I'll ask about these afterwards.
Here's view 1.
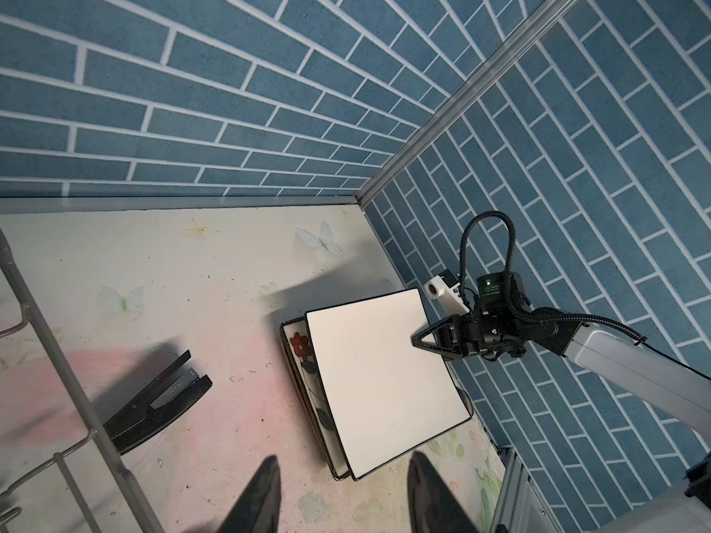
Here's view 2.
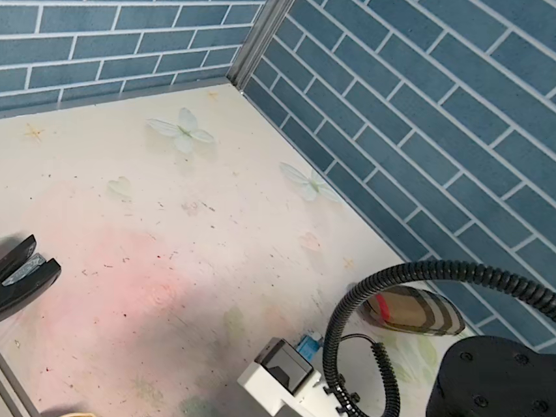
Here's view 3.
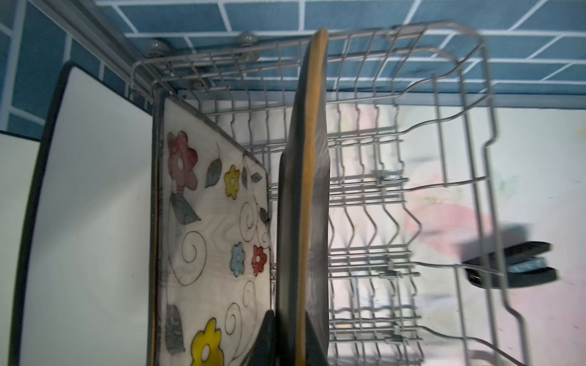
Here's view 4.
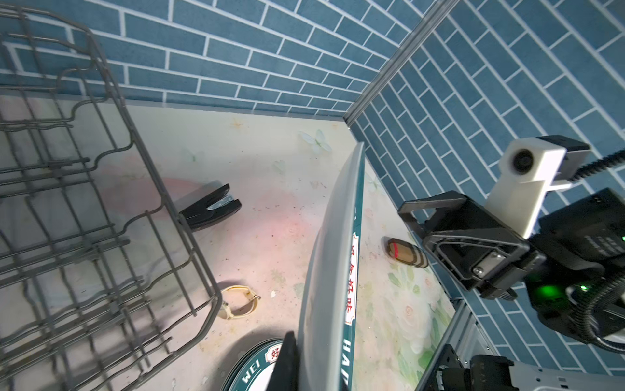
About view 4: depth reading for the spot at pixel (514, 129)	0.564 m
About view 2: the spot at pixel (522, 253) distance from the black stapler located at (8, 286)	0.734 m
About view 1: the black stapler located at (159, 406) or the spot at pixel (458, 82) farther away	The spot at pixel (458, 82)
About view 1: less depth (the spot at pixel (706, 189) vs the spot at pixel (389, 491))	The spot at pixel (389, 491)
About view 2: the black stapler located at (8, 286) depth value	0.345 m
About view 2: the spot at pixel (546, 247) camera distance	0.784 m
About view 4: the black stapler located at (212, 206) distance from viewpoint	0.368 m
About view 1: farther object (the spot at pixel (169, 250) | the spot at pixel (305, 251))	The spot at pixel (305, 251)
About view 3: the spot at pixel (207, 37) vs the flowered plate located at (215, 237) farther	The spot at pixel (207, 37)
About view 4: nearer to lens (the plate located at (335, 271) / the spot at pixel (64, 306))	The plate located at (335, 271)
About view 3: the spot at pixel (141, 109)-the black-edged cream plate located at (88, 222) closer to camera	The black-edged cream plate located at (88, 222)
